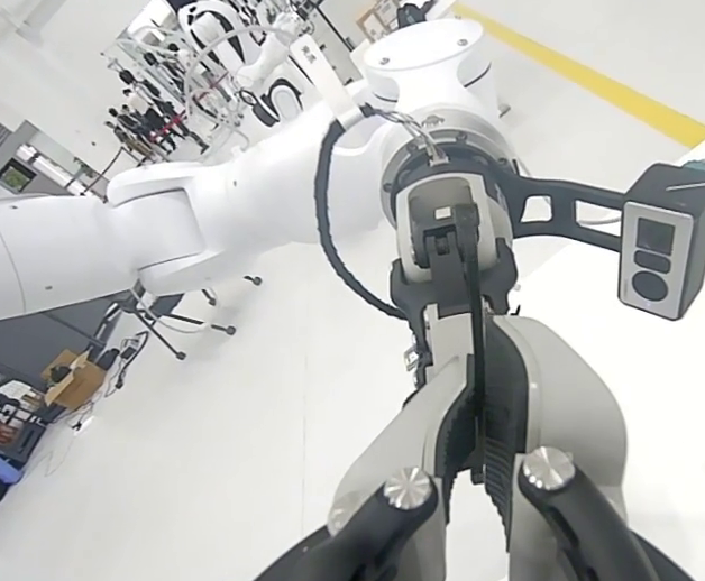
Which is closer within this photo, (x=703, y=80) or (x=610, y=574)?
(x=610, y=574)

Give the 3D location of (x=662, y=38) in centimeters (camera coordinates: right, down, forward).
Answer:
(140.3, -114.1, 213.0)

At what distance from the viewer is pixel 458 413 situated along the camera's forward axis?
0.350ft

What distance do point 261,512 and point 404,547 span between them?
2.176 metres

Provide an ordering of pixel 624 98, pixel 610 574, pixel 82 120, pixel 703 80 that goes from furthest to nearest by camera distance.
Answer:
pixel 82 120 → pixel 624 98 → pixel 703 80 → pixel 610 574

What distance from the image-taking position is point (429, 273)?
0.658 feet

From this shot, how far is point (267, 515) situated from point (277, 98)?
227.3cm

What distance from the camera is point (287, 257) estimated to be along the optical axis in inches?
144.92

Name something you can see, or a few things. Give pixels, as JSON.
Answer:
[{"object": "black zip tie", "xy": [477, 354]}]

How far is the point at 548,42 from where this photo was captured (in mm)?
2956

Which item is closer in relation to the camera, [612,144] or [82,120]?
[612,144]

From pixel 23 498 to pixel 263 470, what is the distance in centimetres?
299.0

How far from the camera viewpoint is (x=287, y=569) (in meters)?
0.080

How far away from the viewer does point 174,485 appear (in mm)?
2728

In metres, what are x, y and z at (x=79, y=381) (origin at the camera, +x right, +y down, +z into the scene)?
(-2.160, 0.814, 4.773)

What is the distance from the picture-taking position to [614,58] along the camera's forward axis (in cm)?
231.5

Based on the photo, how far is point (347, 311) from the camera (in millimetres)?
2590

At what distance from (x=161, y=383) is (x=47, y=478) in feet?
3.984
